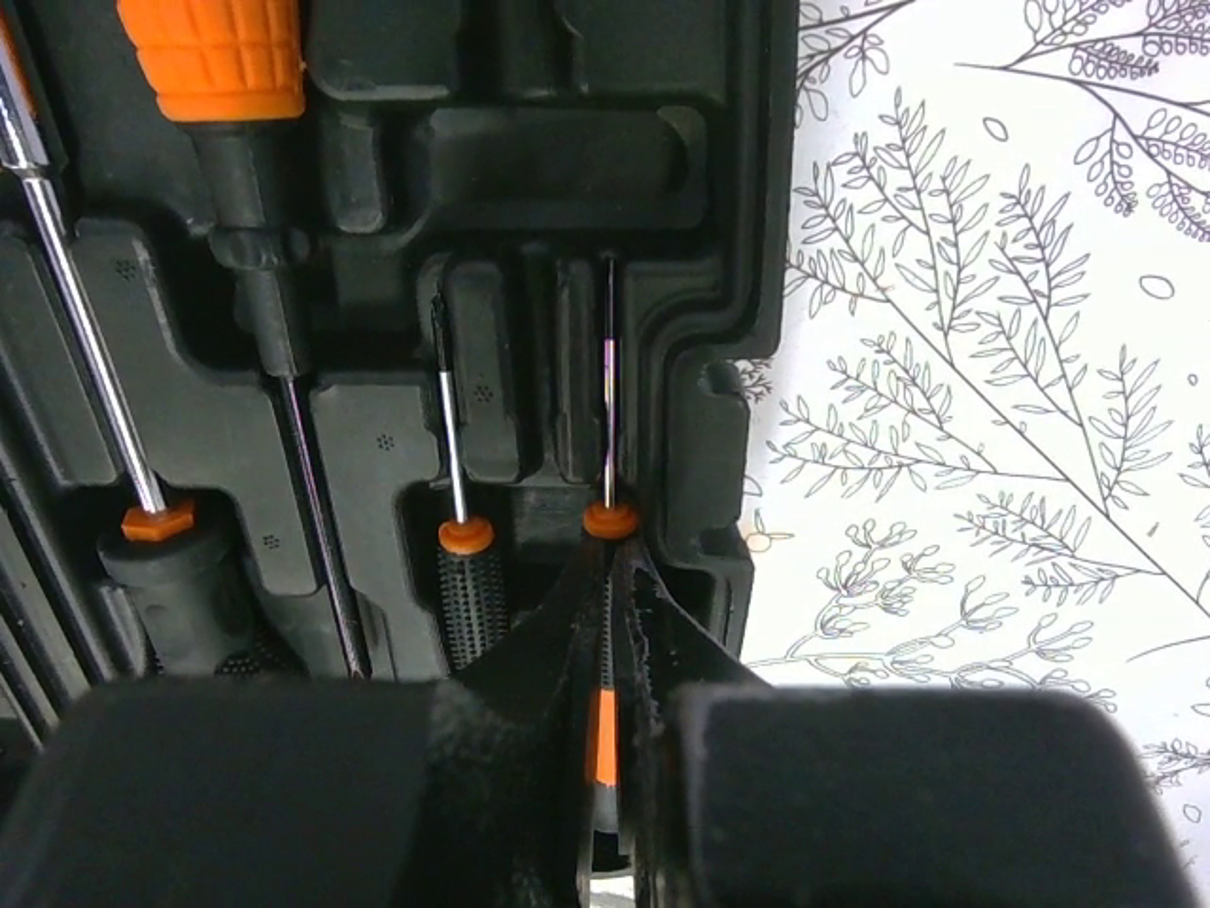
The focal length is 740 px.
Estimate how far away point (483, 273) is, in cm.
12.2
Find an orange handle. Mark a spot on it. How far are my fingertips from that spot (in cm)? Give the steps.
Where the fingertips would meet: at (608, 555), depth ≈ 14.9 cm
Orange handle: at (220, 61), depth ≈ 10.2 cm
Forward = object depth − fingertip depth = 10.2 − 14.9 = -4.7 cm
Right of the fingertips ≈ -5.4 cm
Down from the fingertips ≈ -7.5 cm
Total distance = √(forward² + right² + down²) = √((-4.7)² + (-5.4)² + (-7.5)²) = 10.4 cm
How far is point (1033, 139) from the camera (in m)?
0.130
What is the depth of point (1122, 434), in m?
0.159
